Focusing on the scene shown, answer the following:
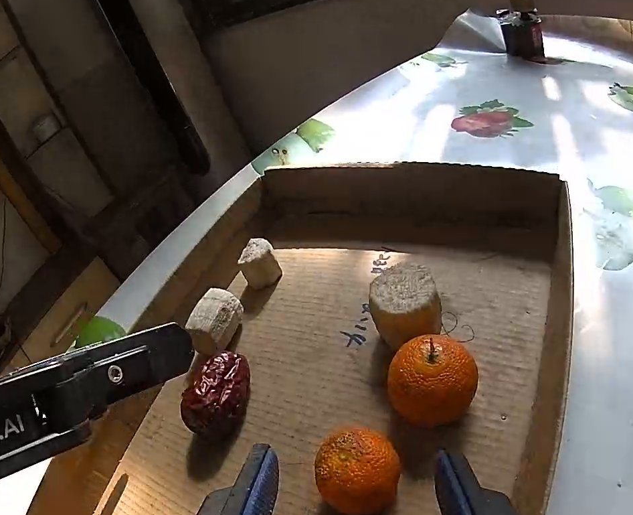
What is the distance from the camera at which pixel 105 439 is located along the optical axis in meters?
0.183

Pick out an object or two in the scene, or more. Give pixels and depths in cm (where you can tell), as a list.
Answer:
- beige sugarcane chunk (404, 304): 16.1 cm
- shallow cardboard tray (558, 301)
- orange (357, 471): 11.8 cm
- small dark jar (522, 29): 43.9 cm
- red date (215, 394): 17.0 cm

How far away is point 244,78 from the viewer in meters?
1.772

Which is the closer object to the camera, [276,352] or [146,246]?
[276,352]

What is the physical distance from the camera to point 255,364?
0.202m

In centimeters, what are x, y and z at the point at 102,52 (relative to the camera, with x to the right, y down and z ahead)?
(-92.8, -94.3, 146.4)

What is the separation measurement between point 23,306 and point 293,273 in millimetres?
1770

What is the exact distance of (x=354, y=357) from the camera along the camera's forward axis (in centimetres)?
18.5

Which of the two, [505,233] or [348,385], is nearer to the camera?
[348,385]

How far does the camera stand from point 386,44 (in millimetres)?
1280

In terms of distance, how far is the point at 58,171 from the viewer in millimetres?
1543

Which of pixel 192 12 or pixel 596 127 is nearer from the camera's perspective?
pixel 596 127

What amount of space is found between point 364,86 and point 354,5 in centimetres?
108.3

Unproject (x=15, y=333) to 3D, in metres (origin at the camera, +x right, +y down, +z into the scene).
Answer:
(-1.245, 0.225, 1.337)

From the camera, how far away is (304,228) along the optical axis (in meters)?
0.278

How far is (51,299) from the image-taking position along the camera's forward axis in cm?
138.7

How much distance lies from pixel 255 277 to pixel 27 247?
187.6cm

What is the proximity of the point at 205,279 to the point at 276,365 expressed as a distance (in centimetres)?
8.4
